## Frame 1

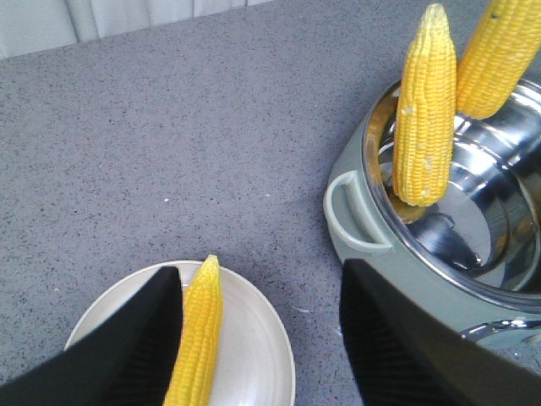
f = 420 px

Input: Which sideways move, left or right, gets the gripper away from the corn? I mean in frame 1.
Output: left
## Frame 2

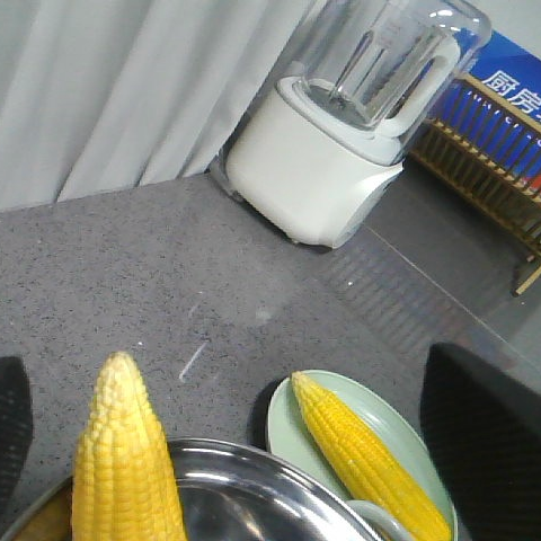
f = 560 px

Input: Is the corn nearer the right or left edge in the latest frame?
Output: right
